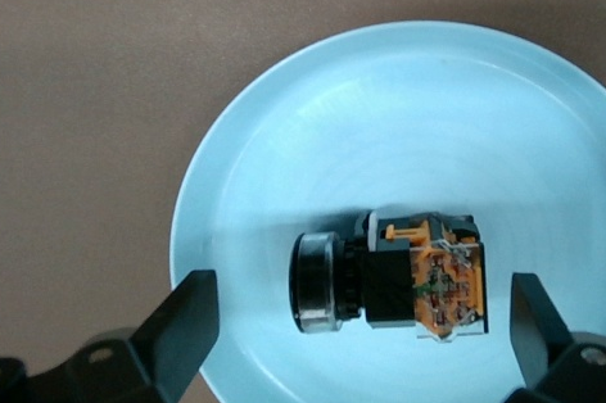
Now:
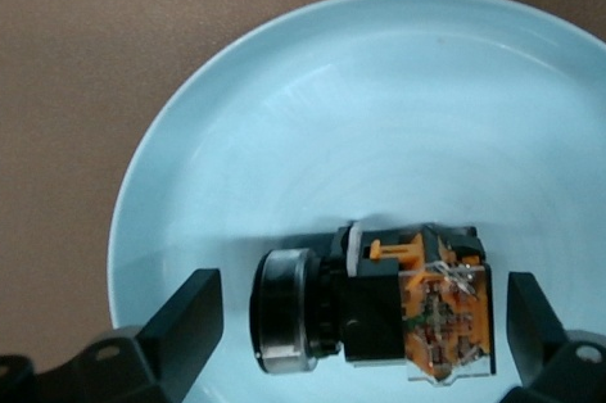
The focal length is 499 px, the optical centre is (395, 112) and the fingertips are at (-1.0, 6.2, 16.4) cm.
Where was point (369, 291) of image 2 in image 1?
[386, 264]
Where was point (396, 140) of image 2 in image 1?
[406, 142]
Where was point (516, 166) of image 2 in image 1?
[505, 163]
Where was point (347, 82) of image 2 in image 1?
[367, 95]
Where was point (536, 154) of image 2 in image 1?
[521, 154]
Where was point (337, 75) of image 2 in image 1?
[359, 89]
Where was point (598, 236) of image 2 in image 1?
[574, 221]
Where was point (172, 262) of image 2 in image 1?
[220, 244]
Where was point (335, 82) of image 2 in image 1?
[357, 95]
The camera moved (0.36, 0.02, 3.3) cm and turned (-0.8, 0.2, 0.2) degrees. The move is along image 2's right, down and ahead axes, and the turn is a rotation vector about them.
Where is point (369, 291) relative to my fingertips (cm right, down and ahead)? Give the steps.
In image 1: (386, 264)
Lens distortion: small
With the camera's turn undone = (386, 264) rotated by (0.8, -0.2, -0.2) degrees = (385, 256)
Parallax in y = 256 − 291 = -35 px
Pixels from centre = 256 − 112 = 144 px
Depth = (focal length × move down − pixels from centre × move ahead) / parallax = (499 × 0.02 − 144 × 3.3) / (-35) = (9.98 − 475.2) / (-35) = -465.22 / (-35) = 13.3 cm
Right of the camera = (x − centre x) × depth / focal length = (369 − 395) × 13.3 / 499 = -0.7 cm
Down from the camera = (y − centre y) × depth / focal length = (291 − 112) × 13.3 / 499 = 4.8 cm
From the fingertips = (right, down, depth) − fingertips = (-0.7, 4.8, 13.3) − (-1.0, 6.2, 16.4) = (0.3, -1.4, -3.1) cm
Would the fingertips close on that exact spot? maybe
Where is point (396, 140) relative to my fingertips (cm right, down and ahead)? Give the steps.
In image 1: (406, 142)
Lens distortion: small
With the camera's turn undone = (406, 142) rotated by (0.8, -0.2, -0.2) degrees = (404, 135)
Parallax in x = 404 − 396 = 8 px, too small to triangulate
Estimated depth ≈ 15.1 cm
Right of the camera = (x − centre x) × depth / focal length = (396 − 395) × 15.1 / 499 = 0.0 cm
Down from the camera = (y − centre y) × depth / focal length = (140 − 112) × 15.1 / 499 = 0.8 cm
From the fingertips = (right, down, depth) − fingertips = (0.0, 0.8, 15.1) − (-1.0, 6.2, 16.4) = (1.0, -5.4, -1.3) cm
Would the fingertips close on that exact spot? no
